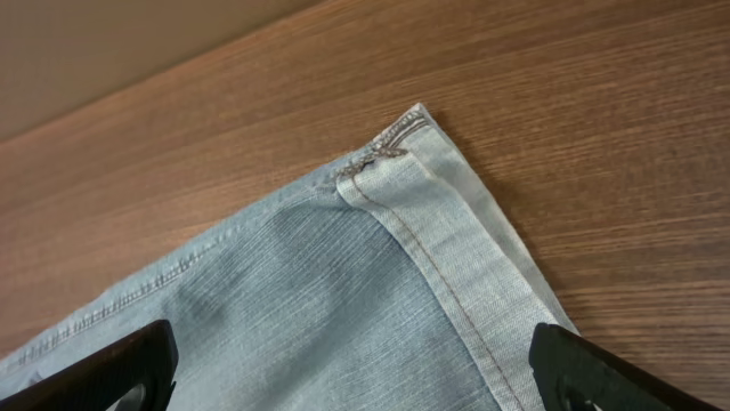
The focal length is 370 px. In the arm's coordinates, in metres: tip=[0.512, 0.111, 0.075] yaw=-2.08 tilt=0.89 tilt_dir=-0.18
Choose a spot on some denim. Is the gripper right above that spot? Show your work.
Denim: pixel (358, 298)
Spot straight below the gripper: (428, 349)
Gap right in the picture ≈ -0.031 m
Gap up in the picture ≈ 0.023 m
Picture right, in the arm's axes = (cos(yaw), sin(yaw)) = (cos(-2.08), sin(-2.08)) = (-0.487, -0.873)
Picture up, in the arm's axes = (-sin(yaw), cos(yaw)) = (0.873, -0.487)
Move = gap right × picture right + gap up × picture up = -0.031 × (-0.487, -0.873) + 0.023 × (0.873, -0.487) = (0.035, 0.016) m
Goal = tip + move = (0.512, 0.111) + (0.035, 0.016) = (0.547, 0.127) m
Distance to move = √(0.035² + 0.016²) = 0.038 m
Lined up (within 0.02 m)? 0.038 ≥ 0.02, so no
